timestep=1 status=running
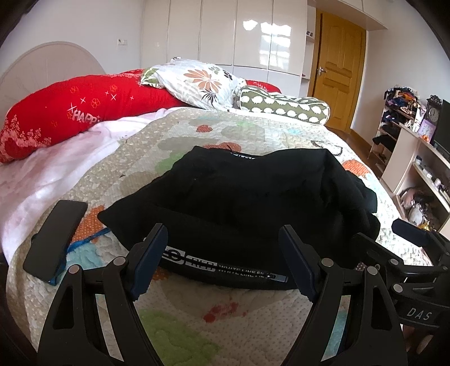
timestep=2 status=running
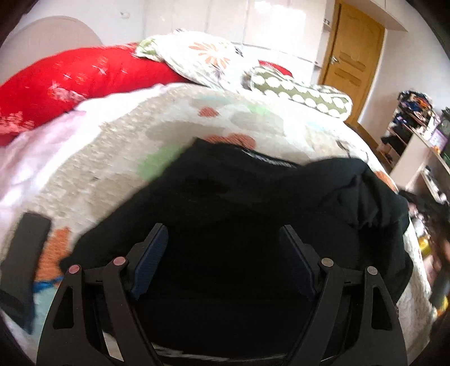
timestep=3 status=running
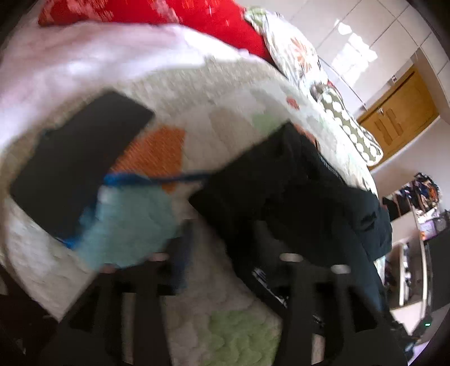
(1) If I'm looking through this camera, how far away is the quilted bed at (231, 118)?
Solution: 23 cm.
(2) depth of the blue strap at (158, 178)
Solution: 14 cm.
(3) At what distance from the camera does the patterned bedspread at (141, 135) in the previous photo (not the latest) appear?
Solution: 28 cm.
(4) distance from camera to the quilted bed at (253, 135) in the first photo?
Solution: 46 cm.
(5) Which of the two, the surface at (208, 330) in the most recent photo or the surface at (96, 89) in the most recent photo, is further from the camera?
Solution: The surface at (96, 89) in the most recent photo.
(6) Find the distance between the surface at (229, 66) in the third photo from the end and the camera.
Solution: 174 cm.
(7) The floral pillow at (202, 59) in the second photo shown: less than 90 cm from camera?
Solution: Yes.
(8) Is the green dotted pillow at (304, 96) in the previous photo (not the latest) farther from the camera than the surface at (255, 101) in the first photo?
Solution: No.
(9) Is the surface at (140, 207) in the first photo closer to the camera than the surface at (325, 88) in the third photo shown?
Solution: Yes.
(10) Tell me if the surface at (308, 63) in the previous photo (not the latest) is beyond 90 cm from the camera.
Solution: Yes.
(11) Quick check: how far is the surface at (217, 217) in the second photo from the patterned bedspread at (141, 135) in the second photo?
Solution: 23 cm.
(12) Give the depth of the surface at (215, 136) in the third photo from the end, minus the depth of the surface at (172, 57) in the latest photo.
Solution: 20 cm.
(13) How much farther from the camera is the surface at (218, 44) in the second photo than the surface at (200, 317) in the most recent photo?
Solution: 44 cm.
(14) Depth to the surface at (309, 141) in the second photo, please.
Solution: 34 cm.
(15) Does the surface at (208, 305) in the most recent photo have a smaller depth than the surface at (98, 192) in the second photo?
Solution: Yes.
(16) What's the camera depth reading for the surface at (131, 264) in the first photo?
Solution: 7 cm.
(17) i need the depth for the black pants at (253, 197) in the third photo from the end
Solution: 24 cm.
